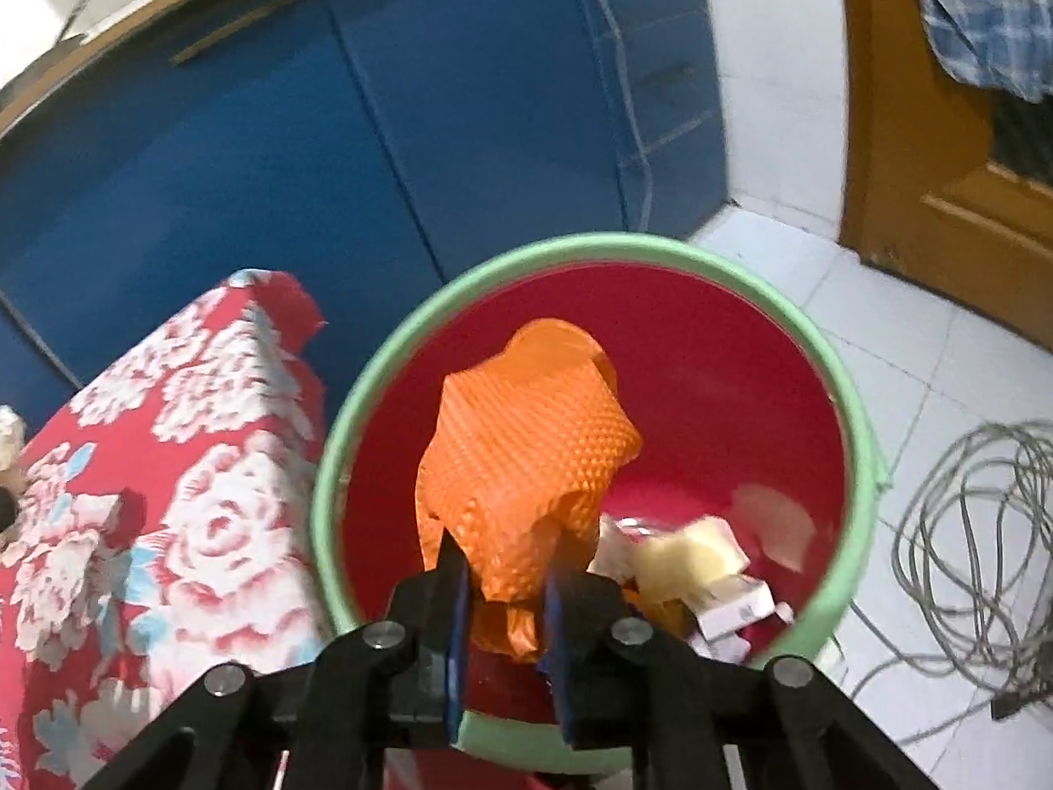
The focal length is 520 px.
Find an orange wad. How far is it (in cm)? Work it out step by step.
Location: (520, 465)
Edge pixels: (428, 444), (599, 519)
Apparent size = √((599 − 428)² + (519 − 444)²) = 187 px
True size ≈ 4.4 cm
Depth = focal length × true size ÷ apparent size = 520 × 4.4 ÷ 187 = 12.2 cm
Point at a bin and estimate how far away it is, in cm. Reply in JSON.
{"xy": [598, 762], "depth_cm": 12.4}
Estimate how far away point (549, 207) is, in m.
0.79
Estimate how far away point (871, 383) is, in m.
0.74
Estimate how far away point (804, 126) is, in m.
0.85
